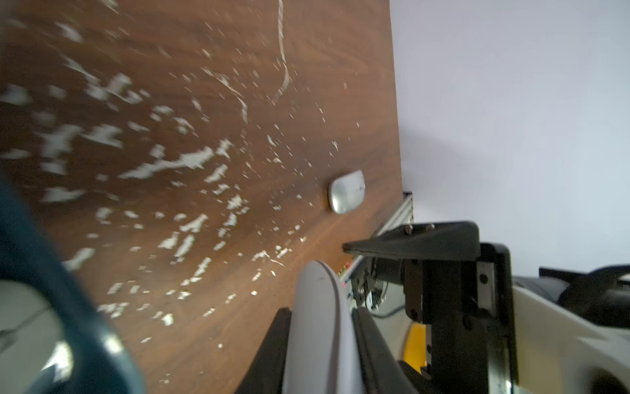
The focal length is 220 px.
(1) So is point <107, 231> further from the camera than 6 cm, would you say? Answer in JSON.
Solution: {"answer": true}
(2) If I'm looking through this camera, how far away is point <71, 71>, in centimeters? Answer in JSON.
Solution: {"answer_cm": 13.1}
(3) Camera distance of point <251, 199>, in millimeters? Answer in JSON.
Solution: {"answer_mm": 234}
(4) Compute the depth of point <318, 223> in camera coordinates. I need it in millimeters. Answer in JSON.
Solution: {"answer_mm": 329}
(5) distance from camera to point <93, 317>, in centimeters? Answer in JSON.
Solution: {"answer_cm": 9.5}
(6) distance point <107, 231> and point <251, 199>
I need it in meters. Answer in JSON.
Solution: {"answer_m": 0.113}
